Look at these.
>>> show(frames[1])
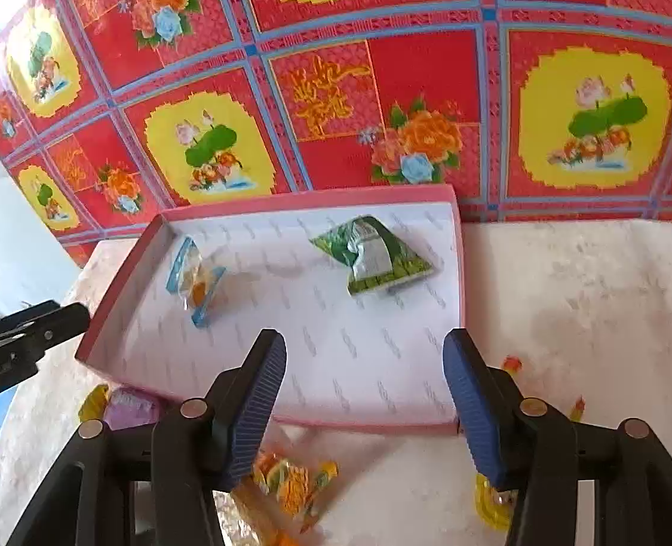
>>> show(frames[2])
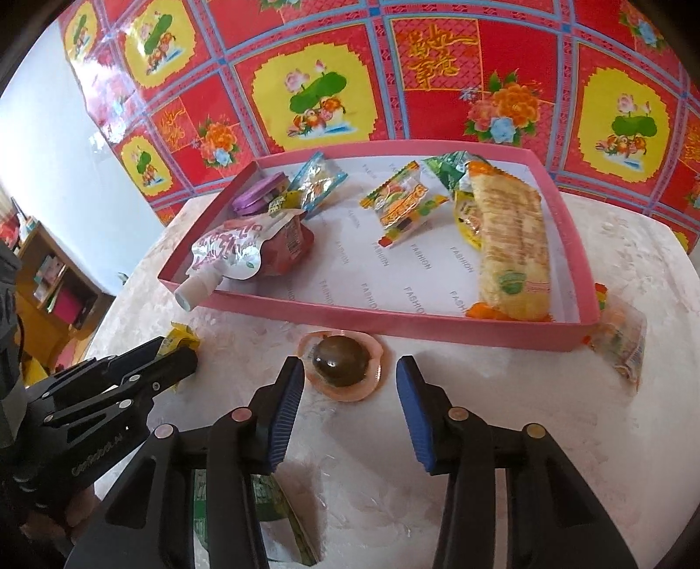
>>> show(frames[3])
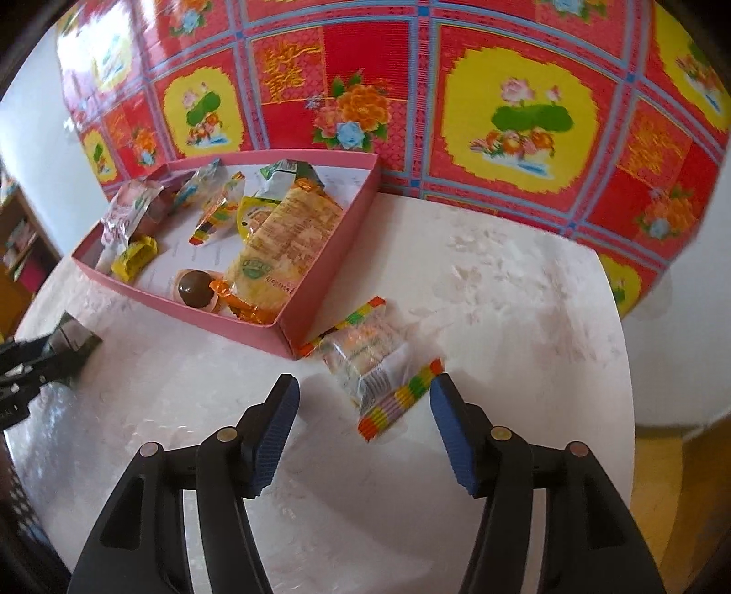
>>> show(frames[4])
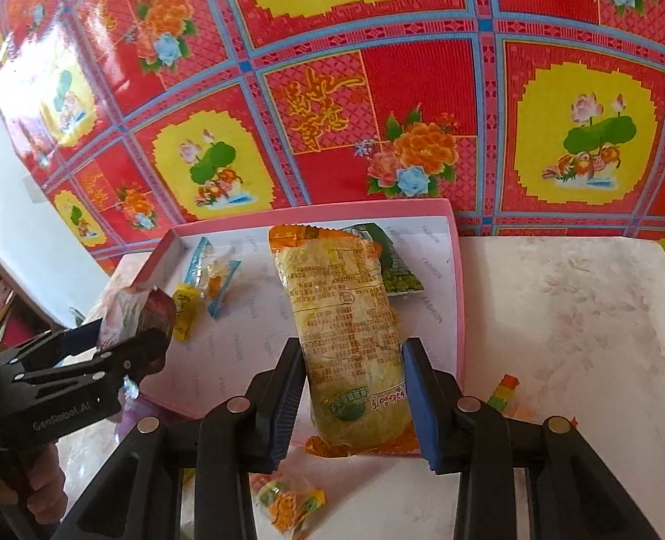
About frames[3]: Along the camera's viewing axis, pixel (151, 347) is 140 mm out.
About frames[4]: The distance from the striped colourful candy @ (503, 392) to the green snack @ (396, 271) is 97 mm.
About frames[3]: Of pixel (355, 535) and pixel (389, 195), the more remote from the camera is pixel (389, 195).
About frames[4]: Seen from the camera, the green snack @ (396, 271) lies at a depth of 189 mm.
